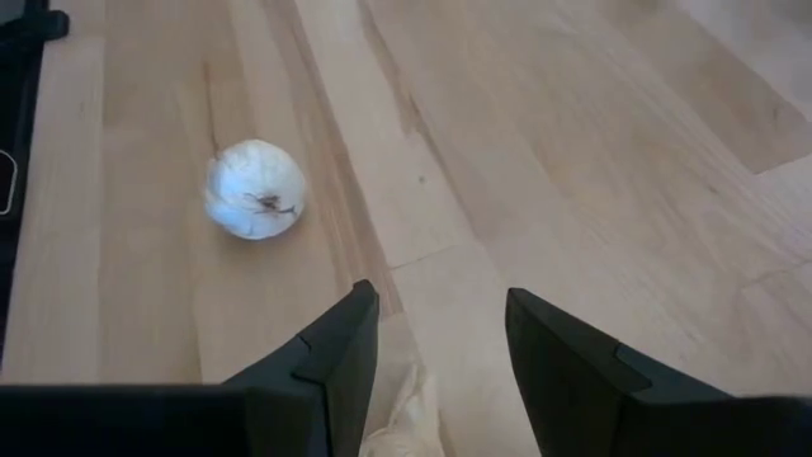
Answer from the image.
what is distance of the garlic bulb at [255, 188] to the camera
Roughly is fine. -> Around 18 centimeters.
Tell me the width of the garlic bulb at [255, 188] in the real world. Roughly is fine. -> It measures about 4 centimeters.
